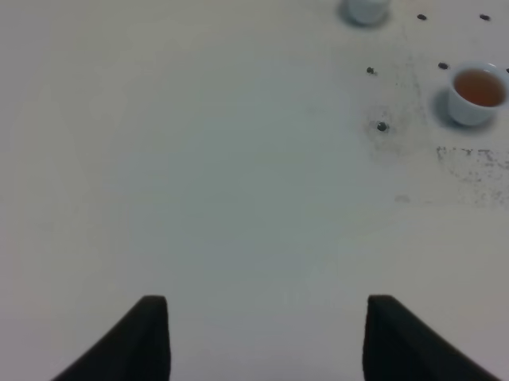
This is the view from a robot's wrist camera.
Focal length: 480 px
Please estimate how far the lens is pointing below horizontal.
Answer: roughly 57 degrees
